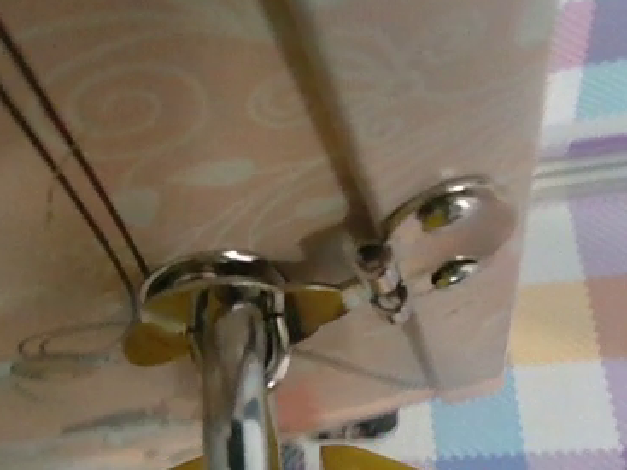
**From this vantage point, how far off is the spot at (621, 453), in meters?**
0.65 m

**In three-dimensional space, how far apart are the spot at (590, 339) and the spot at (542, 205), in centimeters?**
16 cm

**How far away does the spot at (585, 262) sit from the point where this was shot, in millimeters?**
742 mm

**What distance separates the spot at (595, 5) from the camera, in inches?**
22 in

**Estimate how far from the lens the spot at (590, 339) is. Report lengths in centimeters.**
71 cm

